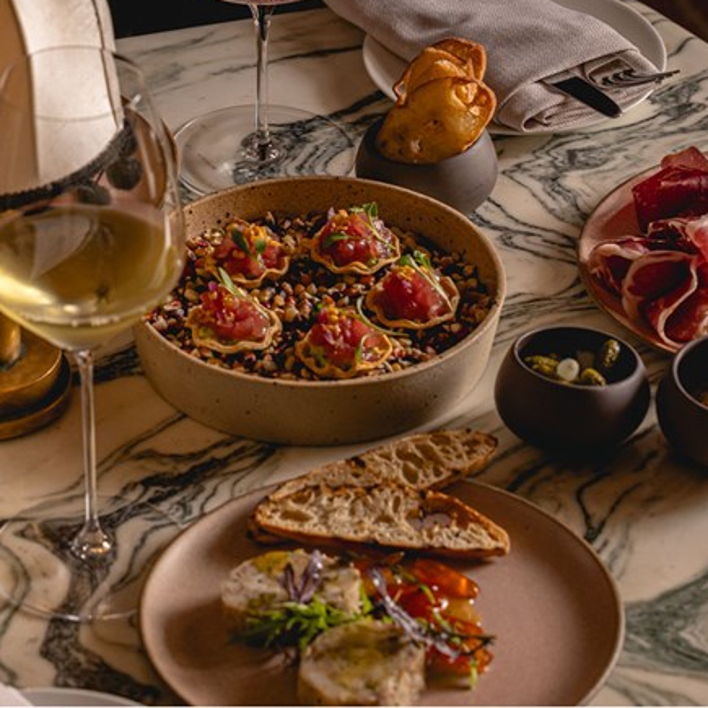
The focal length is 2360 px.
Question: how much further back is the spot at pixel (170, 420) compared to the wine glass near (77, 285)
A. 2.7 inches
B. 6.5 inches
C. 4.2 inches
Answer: B.

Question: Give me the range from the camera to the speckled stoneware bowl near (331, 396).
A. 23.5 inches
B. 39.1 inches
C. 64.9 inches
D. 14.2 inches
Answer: B.

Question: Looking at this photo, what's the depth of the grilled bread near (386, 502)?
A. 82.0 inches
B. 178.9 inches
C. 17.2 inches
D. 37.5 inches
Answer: D.

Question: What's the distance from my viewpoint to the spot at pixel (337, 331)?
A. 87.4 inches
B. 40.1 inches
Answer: B.

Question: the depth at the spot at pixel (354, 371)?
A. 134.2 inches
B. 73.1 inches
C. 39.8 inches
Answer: C.

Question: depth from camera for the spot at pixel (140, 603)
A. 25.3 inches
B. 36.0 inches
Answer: B.

